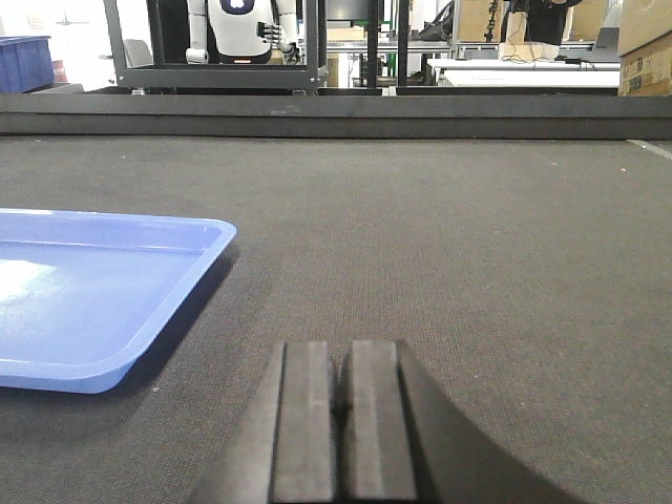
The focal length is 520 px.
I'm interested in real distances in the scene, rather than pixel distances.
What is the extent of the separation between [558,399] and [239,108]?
791 millimetres

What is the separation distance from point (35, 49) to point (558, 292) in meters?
1.648

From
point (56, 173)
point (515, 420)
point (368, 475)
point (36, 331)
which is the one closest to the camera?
point (368, 475)

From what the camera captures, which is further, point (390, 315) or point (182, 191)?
point (182, 191)

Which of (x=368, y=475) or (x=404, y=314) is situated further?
(x=404, y=314)

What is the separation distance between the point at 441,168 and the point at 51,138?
2.461 ft

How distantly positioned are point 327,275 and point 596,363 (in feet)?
0.742

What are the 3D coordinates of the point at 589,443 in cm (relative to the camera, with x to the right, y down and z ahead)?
(13.6, 11.2, 28.1)

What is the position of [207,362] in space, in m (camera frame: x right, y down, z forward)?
(-0.085, 0.086, 0.348)

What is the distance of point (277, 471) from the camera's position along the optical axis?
0.075 m

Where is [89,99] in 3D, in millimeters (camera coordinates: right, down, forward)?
(-473, -262, 1009)

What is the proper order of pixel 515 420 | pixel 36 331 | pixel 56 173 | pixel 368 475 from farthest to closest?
pixel 56 173 > pixel 36 331 > pixel 515 420 > pixel 368 475

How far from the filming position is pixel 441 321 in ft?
1.315

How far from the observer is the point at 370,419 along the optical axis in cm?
8.7

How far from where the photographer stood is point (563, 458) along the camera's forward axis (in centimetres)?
27.4

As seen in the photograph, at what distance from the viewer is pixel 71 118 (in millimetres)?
998

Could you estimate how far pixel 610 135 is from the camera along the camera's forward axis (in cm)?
90.2

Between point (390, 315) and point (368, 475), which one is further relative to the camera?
point (390, 315)

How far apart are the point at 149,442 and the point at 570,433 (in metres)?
0.231

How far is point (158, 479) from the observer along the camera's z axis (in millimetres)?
260

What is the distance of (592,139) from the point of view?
0.910m

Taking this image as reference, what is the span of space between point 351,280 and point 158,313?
0.172 metres

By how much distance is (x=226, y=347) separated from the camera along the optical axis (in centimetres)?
36.6
